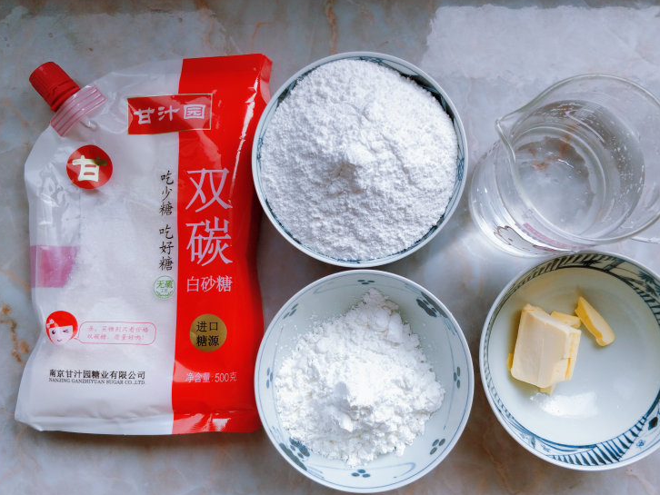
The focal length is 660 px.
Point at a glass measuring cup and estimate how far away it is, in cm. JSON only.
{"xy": [584, 171], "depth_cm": 34.8}
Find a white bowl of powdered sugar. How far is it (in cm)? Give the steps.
Position in the image: (364, 381)
Opposite edges: (355, 270), (373, 491)
Size in pixels = √((373 - 355)² + (491 - 270)²) = 222 px
Real size ≈ 11.6 cm
Depth = focal length × real size / size in pixels = 660 × 11.6 / 222 = 34.5 cm
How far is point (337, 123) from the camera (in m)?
0.318
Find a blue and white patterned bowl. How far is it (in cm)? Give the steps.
Position in the image: (433, 346)
Opposite edges: (318, 281), (424, 475)
Size in pixels = √((424 - 318)² + (475 - 281)²) = 221 px
Real size ≈ 11.5 cm
Depth = focal length × real size / size in pixels = 660 × 11.5 / 221 = 34.3 cm
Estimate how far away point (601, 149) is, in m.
0.342
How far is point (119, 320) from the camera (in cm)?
36.1
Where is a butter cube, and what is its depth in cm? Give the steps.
Position in the image: (544, 349)
Opposite edges: (540, 308), (547, 391)
Size in pixels = √((547 - 540)² + (391 - 308)²) = 83 px
Real size ≈ 4.3 cm
Depth = focal length × real size / size in pixels = 660 × 4.3 / 83 = 34.2 cm
